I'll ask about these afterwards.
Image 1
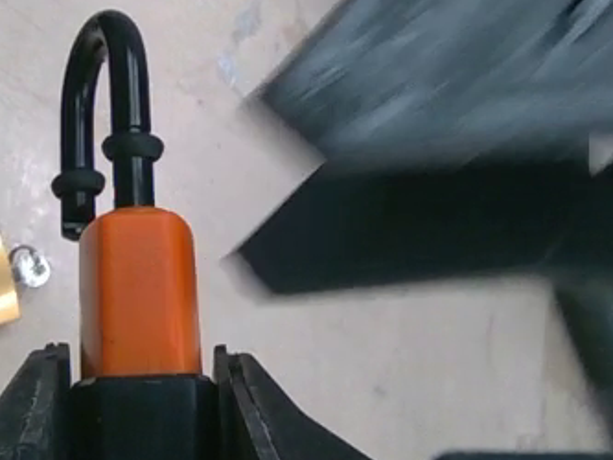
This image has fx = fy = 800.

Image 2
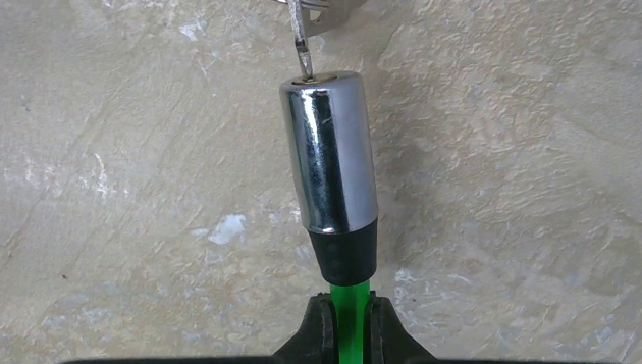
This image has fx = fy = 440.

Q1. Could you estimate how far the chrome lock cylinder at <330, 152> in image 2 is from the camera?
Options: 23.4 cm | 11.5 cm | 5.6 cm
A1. 11.5 cm

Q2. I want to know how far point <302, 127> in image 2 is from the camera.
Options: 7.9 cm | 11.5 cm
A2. 11.5 cm

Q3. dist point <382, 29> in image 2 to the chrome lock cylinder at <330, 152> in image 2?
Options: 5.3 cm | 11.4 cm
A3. 5.3 cm

